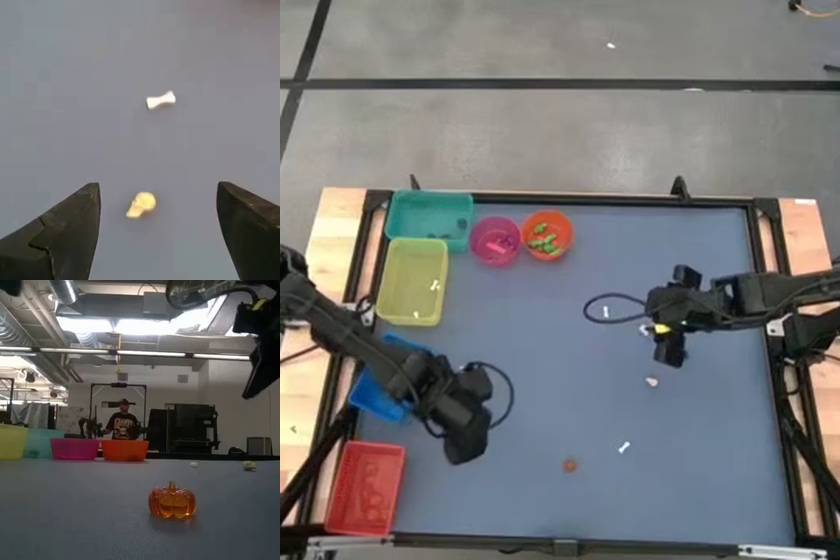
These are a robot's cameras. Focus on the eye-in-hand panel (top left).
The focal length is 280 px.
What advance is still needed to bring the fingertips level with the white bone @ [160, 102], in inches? 5.4 in.
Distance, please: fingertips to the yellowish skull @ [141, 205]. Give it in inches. 4.0 in from the fingertips.
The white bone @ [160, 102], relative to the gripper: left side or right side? Going by the photo, right.
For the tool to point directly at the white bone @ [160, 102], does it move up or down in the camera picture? I'd say up.
